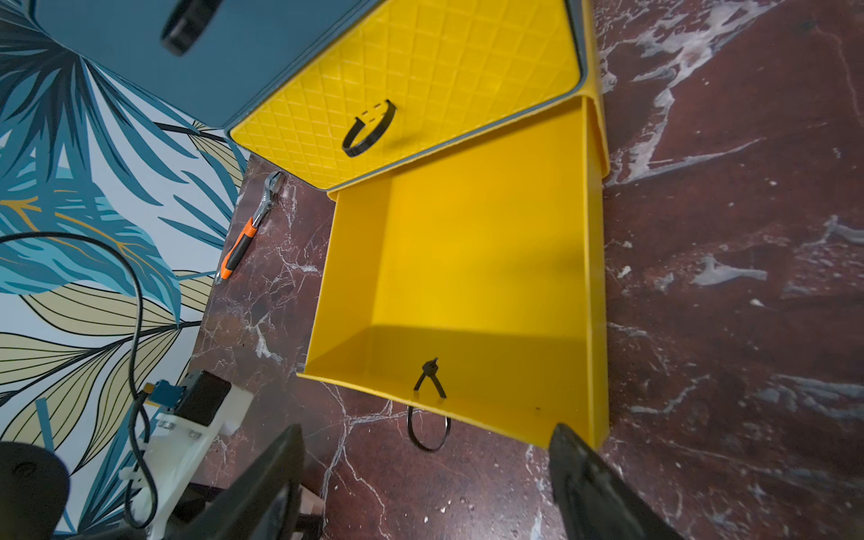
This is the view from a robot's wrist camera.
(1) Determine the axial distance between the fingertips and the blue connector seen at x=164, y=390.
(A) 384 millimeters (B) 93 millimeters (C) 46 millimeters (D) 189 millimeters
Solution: B
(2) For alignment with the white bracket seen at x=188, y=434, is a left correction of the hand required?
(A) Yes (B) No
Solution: A
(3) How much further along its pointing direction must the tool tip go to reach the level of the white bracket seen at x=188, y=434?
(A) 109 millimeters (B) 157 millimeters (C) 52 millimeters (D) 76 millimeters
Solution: D
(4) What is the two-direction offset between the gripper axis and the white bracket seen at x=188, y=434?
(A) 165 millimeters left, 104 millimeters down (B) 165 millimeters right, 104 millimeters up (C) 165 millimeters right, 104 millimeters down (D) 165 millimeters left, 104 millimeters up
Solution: A
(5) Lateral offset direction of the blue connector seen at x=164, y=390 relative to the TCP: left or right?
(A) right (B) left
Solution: B
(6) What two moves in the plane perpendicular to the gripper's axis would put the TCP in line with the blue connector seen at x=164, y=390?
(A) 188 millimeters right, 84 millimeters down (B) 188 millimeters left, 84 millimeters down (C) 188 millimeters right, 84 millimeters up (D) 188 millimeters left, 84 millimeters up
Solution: B
